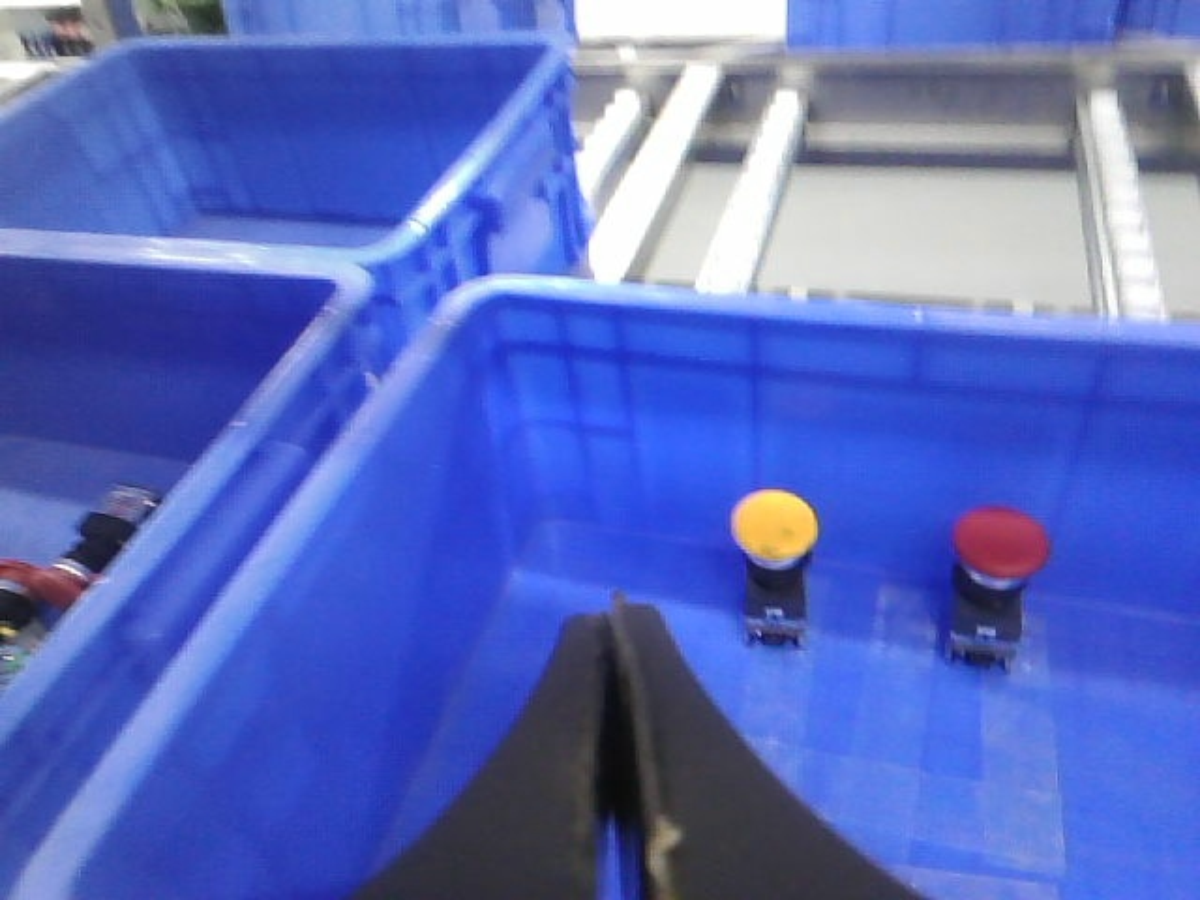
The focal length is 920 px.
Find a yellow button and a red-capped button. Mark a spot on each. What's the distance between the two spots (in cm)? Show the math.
Yellow button: pixel (773, 524), depth ≈ 39.5 cm
Red-capped button: pixel (1002, 542), depth ≈ 37.4 cm
Gap across the image ≈ 8.9 cm
Depth gap = 39.5 - 37.4 = 2.1 cm
Straight-line distance = √(gap across the image² + depth gap²) = √(8.9² + 2.1²) = 9.1 cm
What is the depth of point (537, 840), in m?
0.07
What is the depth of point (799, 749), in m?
0.40
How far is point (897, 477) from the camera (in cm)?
41.4
